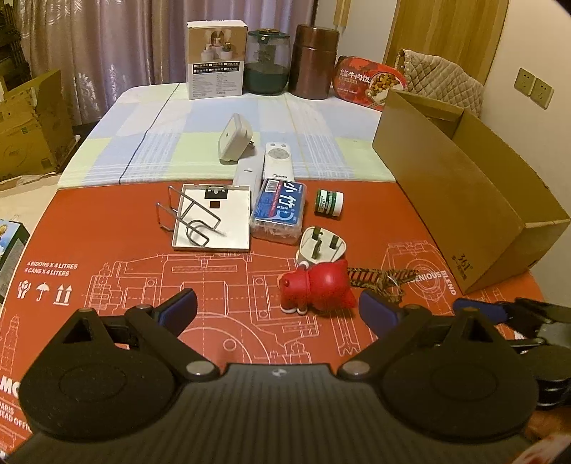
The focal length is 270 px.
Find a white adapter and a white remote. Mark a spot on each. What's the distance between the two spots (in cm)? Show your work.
White adapter: at (235, 139), depth: about 37.0 cm
White remote: at (278, 166), depth: about 38.7 cm
Offset across the image: about 7.4 cm
Depth offset = 38.7 - 37.0 = 1.7 cm
Straight-line distance = sqrt(offset across the image^2 + depth offset^2) = sqrt(7.4^2 + 1.7^2) = 7.6 cm
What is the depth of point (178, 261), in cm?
27.5
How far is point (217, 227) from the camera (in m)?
0.303
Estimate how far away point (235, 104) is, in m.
0.557
